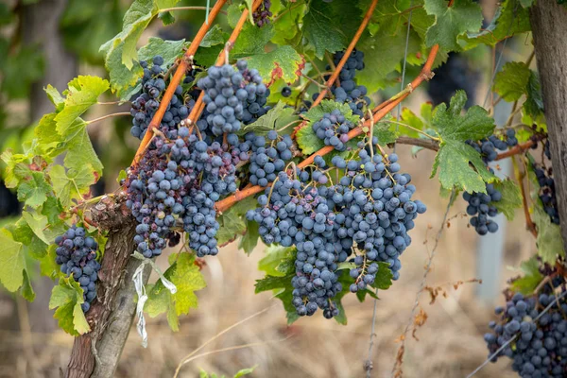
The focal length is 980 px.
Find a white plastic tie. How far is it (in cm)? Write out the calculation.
Location: (143, 292)
Opposite edges: (142, 345), (148, 259)
Size in pixels = √((148 - 142)² + (345 - 259)²) = 86 px
Actual size ≈ 9.5 cm
Distance from the camera = focal length · actual size / size in pixels = 980 · 9.5 / 86 = 108.3 cm
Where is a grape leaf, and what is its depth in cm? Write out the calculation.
Location: (457, 147)
Opposite edges: (457, 91), (464, 189)
Size in pixels = √((464 - 457)² + (189 - 91)²) = 98 px
Actual size ≈ 11.3 cm
Distance from the camera = focal length · actual size / size in pixels = 980 · 11.3 / 98 = 113.0 cm
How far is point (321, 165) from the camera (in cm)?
108.3
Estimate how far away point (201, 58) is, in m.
1.106
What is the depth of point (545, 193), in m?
1.268
